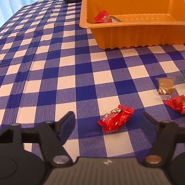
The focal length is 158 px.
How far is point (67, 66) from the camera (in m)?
0.265
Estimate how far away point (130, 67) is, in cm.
25.5
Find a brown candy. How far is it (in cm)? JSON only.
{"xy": [166, 86], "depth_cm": 20.4}
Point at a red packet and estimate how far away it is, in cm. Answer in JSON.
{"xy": [102, 17], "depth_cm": 28.0}
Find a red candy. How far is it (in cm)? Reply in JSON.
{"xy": [115, 118], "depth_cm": 16.5}
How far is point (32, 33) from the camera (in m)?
0.373
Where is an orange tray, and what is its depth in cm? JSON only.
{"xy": [146, 35], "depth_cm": 27.4}
